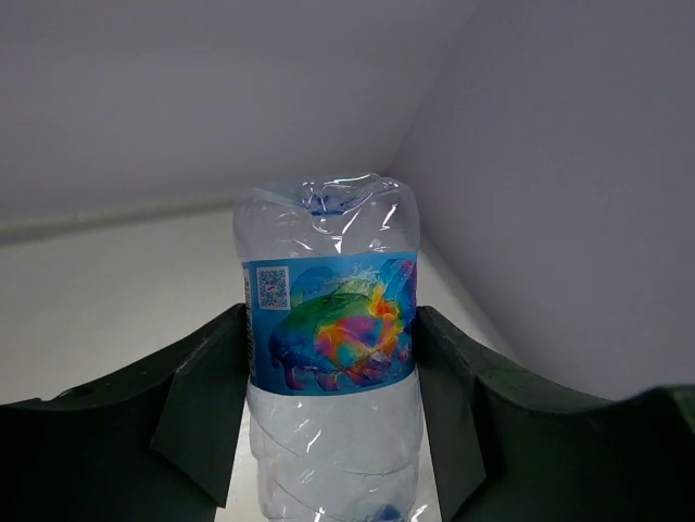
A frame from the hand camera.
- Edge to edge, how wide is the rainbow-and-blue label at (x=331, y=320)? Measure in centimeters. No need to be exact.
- 5 centimetres
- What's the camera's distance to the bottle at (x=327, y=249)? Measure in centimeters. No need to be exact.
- 12 centimetres
